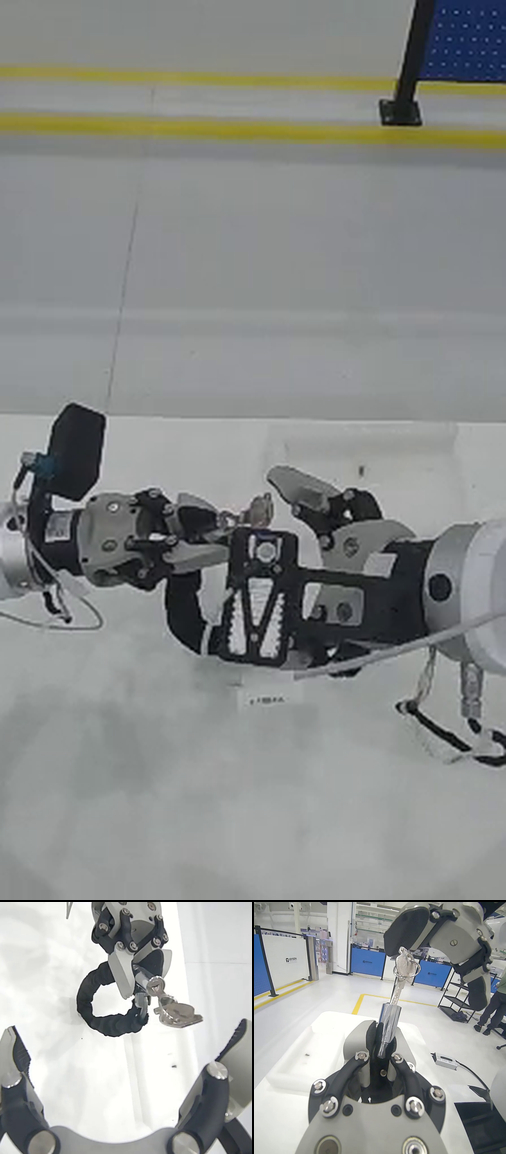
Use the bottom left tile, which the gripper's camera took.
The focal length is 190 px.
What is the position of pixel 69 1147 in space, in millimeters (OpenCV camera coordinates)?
(-18, 37, 59)

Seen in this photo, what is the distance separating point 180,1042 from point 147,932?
0.373 meters

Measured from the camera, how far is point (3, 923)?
38.1 centimetres

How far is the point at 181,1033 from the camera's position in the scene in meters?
0.521

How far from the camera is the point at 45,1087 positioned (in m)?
0.418

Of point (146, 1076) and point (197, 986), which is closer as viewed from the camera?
point (146, 1076)

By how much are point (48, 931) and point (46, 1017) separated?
0.652 feet

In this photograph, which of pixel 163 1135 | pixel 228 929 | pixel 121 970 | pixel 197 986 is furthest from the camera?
pixel 228 929

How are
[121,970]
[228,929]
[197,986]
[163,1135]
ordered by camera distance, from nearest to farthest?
[163,1135] < [121,970] < [197,986] < [228,929]

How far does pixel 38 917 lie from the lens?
40.7 centimetres

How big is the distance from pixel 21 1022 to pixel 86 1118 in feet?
0.870

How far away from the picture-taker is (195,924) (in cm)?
133.0

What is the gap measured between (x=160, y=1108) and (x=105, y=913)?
47.6cm

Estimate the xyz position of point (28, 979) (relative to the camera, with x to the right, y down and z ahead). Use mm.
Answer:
(-216, -105, 403)

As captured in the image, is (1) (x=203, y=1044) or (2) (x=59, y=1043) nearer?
(2) (x=59, y=1043)

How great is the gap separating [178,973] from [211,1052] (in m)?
1.031

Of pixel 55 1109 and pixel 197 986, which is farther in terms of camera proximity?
pixel 197 986

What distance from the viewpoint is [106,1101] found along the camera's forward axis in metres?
0.470

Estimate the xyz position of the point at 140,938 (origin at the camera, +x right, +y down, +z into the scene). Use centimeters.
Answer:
(1.5, -10.1, 21.0)

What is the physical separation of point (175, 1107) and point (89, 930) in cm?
51.2

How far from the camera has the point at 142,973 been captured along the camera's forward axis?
0.178 meters

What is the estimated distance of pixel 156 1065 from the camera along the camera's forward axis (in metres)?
0.506

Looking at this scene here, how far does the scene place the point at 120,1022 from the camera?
218 mm
